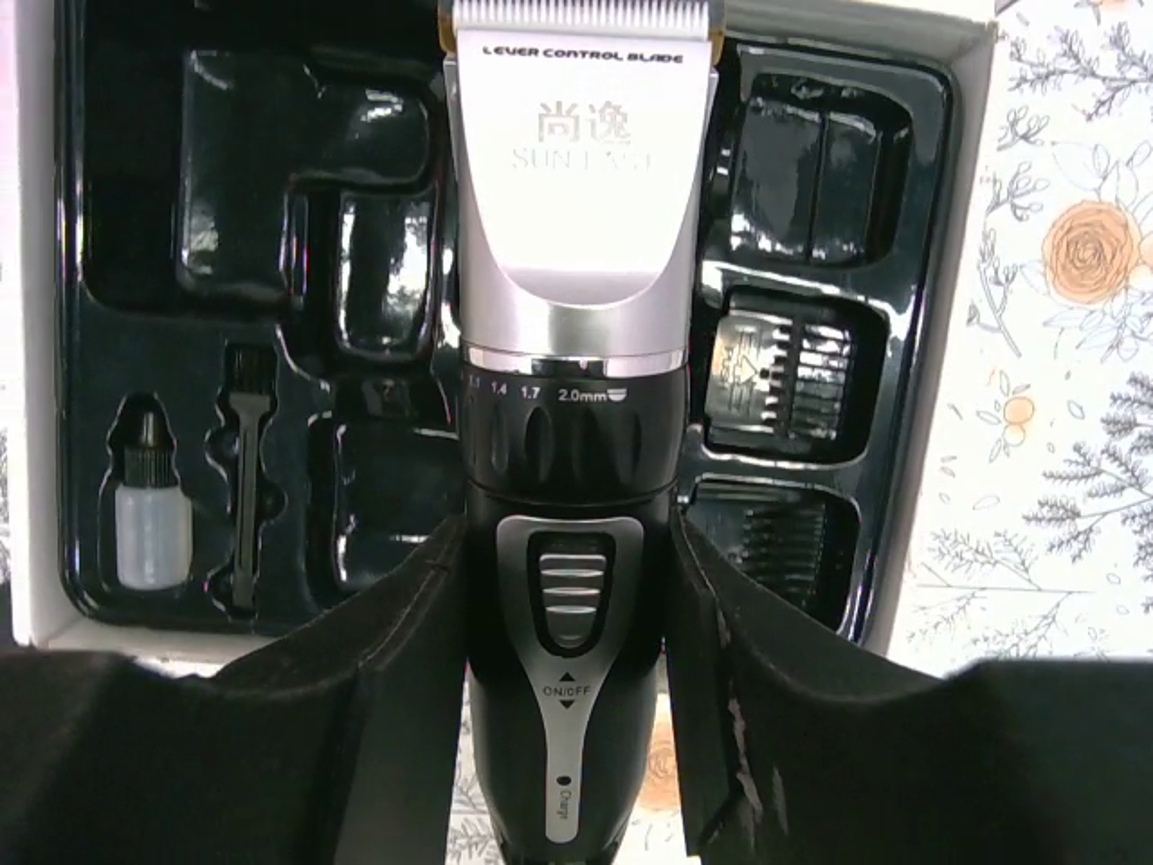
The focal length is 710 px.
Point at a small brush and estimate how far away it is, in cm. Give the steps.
Location: (249, 361)
Edge pixels: (251, 346), (251, 610)
Size in the image = 610 - 346 = 264 px
Physical size: about 8.2 cm
Distance from the camera = focal length * physical size / size in the image = 710 * 8.2 / 264 = 22.1 cm
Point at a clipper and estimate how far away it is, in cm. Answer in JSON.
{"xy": [579, 98], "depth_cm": 10.4}
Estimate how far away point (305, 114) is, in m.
0.227
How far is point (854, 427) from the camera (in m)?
0.225
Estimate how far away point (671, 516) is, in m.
0.129
